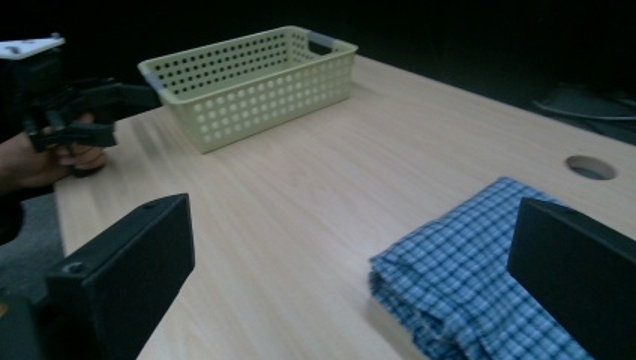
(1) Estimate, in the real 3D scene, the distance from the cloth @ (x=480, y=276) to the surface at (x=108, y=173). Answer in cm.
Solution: 45.1 cm.
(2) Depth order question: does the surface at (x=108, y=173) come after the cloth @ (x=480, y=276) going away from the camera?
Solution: Yes.
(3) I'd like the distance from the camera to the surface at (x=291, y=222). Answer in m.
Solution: 0.342 m.
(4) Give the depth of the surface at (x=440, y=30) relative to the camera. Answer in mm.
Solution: 1563 mm.
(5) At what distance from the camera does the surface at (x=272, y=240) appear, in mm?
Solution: 324 mm.
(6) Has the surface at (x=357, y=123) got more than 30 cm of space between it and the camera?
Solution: Yes.
